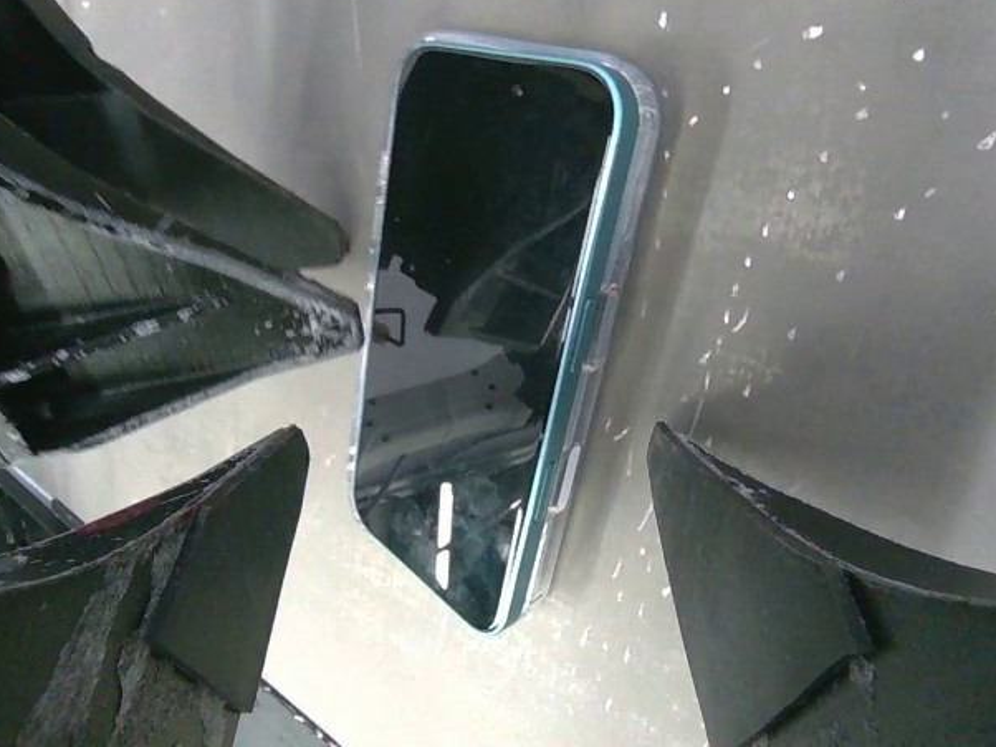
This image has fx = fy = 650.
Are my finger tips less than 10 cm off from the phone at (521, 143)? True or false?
true
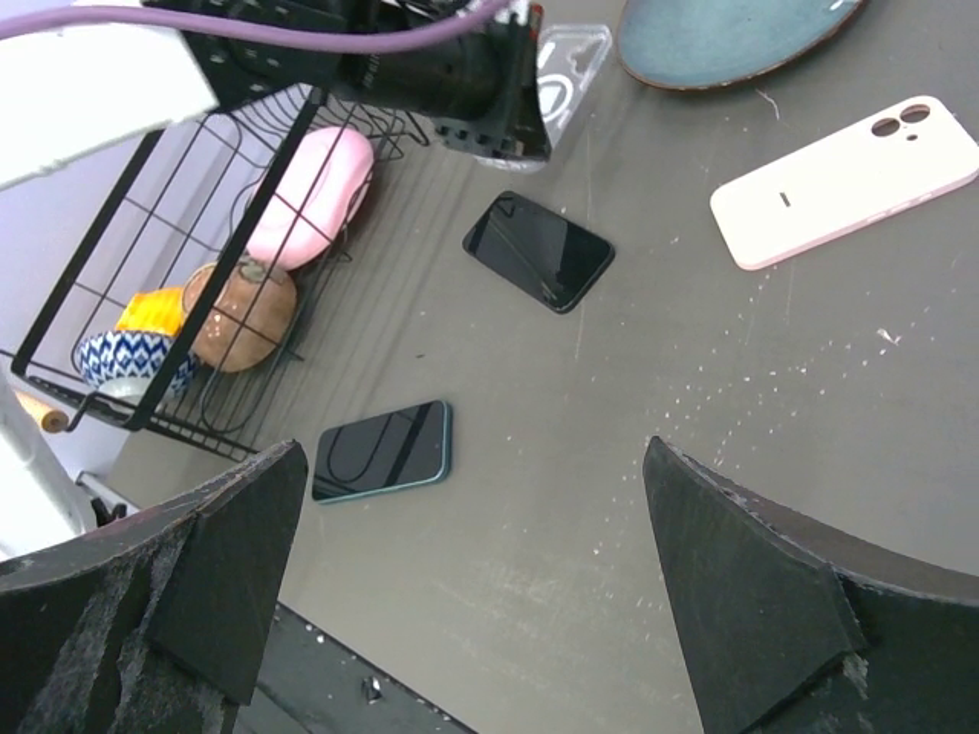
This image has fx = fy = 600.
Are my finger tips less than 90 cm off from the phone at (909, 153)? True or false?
true
